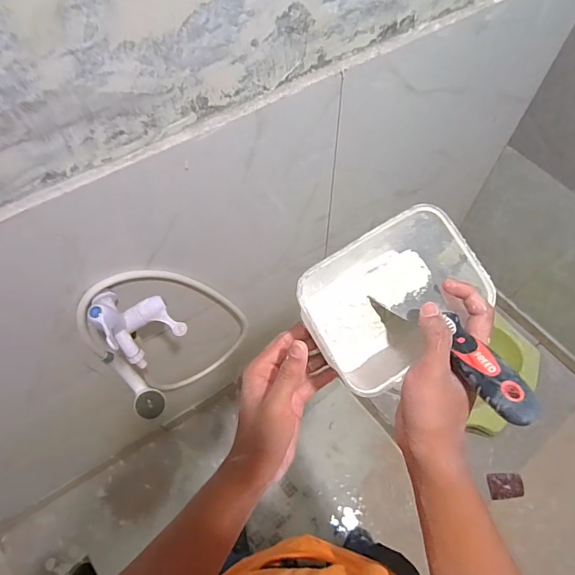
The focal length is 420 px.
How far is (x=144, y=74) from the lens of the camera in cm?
47.8

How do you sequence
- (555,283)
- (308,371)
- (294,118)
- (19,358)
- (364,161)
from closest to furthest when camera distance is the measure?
(308,371) < (294,118) < (19,358) < (364,161) < (555,283)

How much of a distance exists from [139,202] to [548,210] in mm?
1085

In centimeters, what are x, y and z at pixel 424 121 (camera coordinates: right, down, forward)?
(28.0, -33.9, 85.7)

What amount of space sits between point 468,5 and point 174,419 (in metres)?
1.291

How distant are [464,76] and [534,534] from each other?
1265 millimetres

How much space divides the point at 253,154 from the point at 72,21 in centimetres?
29.9

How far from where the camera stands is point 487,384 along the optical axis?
31.1cm

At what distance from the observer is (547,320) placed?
1.371 m

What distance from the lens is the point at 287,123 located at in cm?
64.5

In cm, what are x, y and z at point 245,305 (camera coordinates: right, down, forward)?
(-9.7, 4.0, 96.6)

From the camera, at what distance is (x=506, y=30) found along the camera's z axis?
2.504 feet

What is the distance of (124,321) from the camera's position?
668 mm

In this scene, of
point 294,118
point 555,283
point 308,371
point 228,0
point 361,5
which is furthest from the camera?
point 555,283

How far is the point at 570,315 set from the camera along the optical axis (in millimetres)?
1295

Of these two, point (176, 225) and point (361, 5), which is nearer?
point (361, 5)

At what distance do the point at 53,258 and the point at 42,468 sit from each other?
848mm

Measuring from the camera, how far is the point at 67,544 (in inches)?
51.29

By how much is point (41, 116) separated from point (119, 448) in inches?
45.30

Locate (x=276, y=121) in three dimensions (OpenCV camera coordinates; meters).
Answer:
(-0.017, -0.249, 0.629)

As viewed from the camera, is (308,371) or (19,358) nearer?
(308,371)

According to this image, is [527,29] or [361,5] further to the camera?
[527,29]

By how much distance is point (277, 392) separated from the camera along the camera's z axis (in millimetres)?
352
